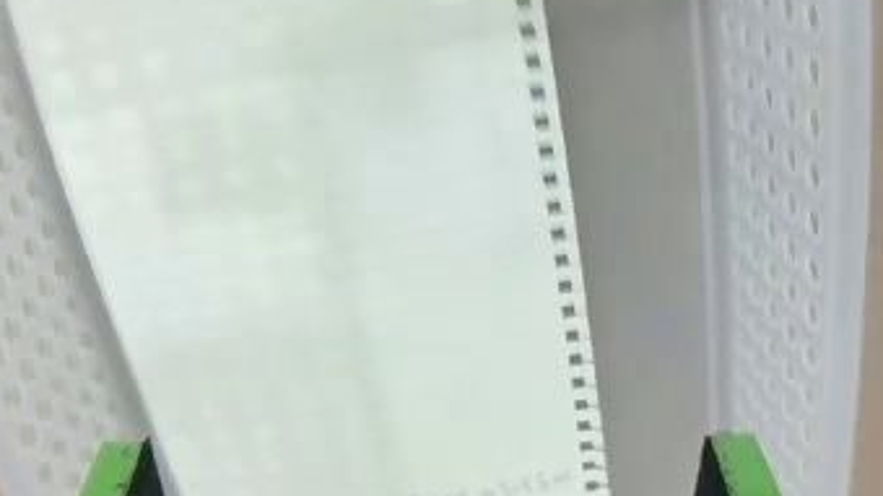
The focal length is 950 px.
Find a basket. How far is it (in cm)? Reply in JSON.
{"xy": [775, 68], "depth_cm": 21.6}
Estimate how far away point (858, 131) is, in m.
0.190
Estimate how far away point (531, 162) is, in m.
0.260
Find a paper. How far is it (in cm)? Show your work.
Position in the image: (307, 201)
Opposite edges: (93, 259), (569, 179)
Span in pixels = sqrt((569 - 93)^2 + (259 - 179)^2) = 483 px
True span: about 13.9 cm
Distance = focal length * true span / span in pixels = 950 * 13.9 / 483 = 27.3 cm
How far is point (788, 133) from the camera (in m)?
0.214
